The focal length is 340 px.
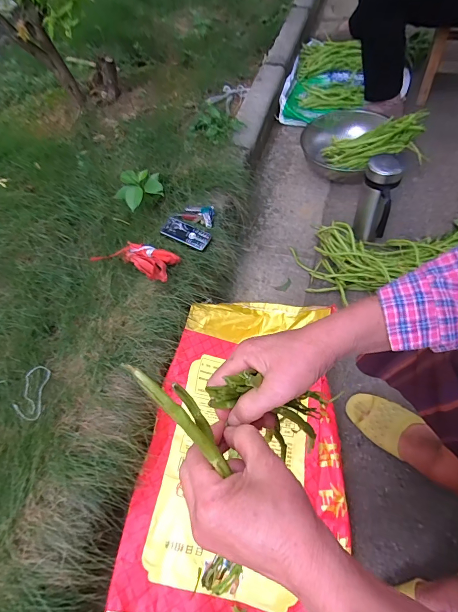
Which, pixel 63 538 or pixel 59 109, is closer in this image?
pixel 63 538

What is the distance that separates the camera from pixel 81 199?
41.11 inches

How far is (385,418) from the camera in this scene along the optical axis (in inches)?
26.64

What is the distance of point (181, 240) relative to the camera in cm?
84.7

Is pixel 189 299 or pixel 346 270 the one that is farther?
pixel 346 270

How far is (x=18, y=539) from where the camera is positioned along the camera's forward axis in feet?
1.755

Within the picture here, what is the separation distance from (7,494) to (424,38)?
193.5 centimetres

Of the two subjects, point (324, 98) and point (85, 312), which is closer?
point (85, 312)

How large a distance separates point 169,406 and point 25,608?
49.8 centimetres

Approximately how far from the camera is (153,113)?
1370mm

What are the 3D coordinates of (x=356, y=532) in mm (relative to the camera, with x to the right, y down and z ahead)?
(233, 413, 617)

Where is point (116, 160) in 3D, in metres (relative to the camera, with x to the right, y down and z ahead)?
(-0.376, -0.485, 1.125)

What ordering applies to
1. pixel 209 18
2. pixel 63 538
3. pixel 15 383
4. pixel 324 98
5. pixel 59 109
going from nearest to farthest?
pixel 63 538 < pixel 15 383 < pixel 324 98 < pixel 59 109 < pixel 209 18

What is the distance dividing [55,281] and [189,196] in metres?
0.419

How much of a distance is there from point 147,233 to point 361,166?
70.0 centimetres

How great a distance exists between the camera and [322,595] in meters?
0.205

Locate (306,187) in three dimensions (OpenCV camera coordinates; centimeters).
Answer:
(25.5, -39.0, 111.4)

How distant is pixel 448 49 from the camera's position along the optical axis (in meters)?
1.126

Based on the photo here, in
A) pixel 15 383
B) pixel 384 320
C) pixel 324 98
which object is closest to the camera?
pixel 384 320

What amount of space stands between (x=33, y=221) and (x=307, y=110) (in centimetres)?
105.8

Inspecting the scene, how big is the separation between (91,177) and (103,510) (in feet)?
3.104

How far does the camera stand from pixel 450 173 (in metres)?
1.042

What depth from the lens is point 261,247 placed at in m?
1.007
